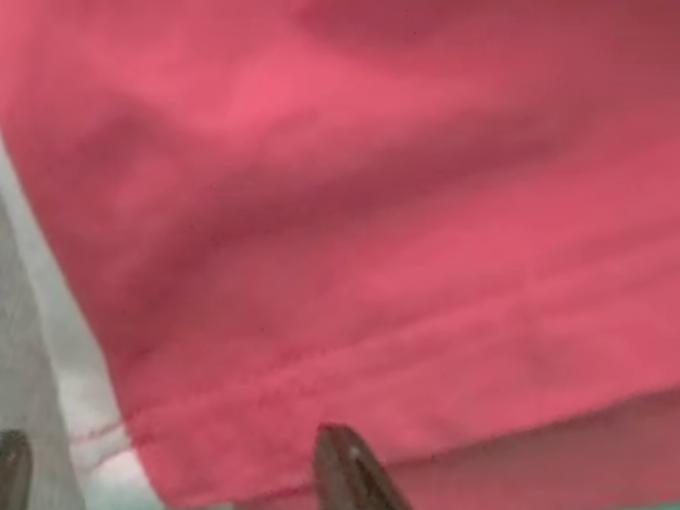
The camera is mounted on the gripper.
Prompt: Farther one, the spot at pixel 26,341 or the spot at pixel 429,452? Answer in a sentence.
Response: Of the two, the spot at pixel 26,341 and the spot at pixel 429,452, the farther is the spot at pixel 26,341.

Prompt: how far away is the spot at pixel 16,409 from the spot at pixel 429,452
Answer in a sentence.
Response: In the real scene, the spot at pixel 429,452 and the spot at pixel 16,409 are separated by 3.5 inches, point to point.

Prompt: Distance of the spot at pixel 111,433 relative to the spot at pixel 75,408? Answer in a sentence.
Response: The segment joining the spot at pixel 75,408 and the spot at pixel 111,433 has a length of 0.4 inches.

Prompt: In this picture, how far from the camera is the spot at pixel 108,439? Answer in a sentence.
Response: The z-distance from the camera to the spot at pixel 108,439 is 5.2 inches.

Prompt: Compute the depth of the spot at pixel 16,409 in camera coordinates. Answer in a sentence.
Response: The range from the camera to the spot at pixel 16,409 is 5.6 inches.

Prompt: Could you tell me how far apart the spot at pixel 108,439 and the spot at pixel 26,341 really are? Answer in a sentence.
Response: Between the spot at pixel 108,439 and the spot at pixel 26,341, the distance is 1.3 inches.

